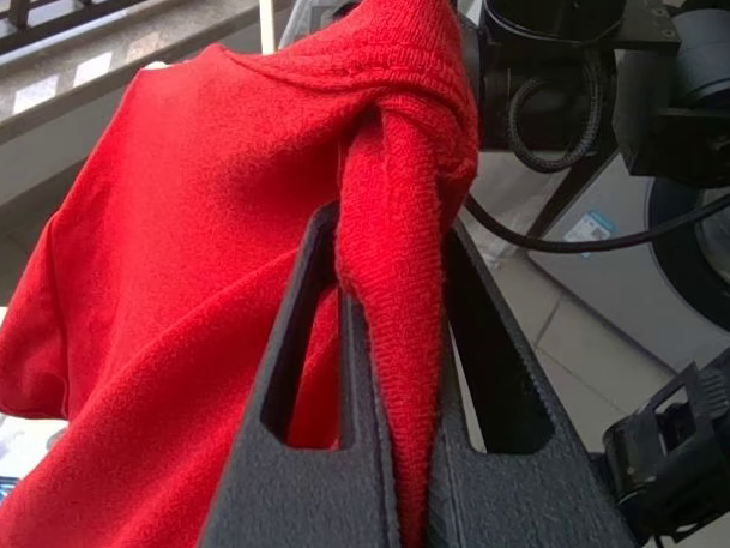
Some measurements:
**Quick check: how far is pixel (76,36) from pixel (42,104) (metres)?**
approx. 0.164 m

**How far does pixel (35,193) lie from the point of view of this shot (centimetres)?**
approx. 123.6 cm

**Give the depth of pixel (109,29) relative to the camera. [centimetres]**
approx. 123.2 cm

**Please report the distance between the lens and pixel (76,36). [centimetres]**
approx. 117.6 cm

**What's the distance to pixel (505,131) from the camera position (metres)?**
approx. 0.355 m

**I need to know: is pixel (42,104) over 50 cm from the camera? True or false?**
true

